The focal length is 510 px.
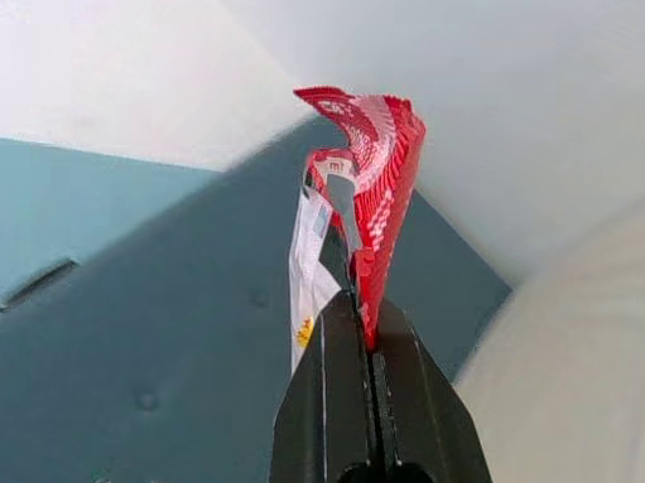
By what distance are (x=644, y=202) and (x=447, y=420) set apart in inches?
34.80

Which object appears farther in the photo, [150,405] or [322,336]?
[150,405]

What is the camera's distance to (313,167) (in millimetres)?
145

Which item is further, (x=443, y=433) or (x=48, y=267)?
(x=48, y=267)

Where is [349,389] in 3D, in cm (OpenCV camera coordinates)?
(0.4, 2.1, 7.5)

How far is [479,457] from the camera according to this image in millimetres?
69

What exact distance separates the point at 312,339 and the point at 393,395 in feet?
0.05

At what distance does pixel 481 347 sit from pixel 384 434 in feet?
2.64

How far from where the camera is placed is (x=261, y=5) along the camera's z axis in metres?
0.93

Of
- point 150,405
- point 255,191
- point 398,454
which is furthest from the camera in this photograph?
point 255,191

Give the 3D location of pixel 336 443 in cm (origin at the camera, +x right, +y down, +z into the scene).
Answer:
(0.2, 2.6, 6.7)

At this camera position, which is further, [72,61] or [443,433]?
[72,61]

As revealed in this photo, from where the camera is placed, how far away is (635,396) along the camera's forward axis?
0.46 meters

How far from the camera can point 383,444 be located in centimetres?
6.9

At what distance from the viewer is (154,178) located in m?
0.89

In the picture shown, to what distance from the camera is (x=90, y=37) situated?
942 mm

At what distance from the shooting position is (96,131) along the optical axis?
90.2 cm

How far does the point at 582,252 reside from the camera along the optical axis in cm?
84.6

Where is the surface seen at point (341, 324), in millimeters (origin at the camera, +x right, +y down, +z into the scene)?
(3, 14, 85)

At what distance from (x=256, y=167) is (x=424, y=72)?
1.062 feet

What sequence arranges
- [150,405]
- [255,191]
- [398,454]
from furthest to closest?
[255,191]
[150,405]
[398,454]

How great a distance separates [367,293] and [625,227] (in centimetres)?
86.9
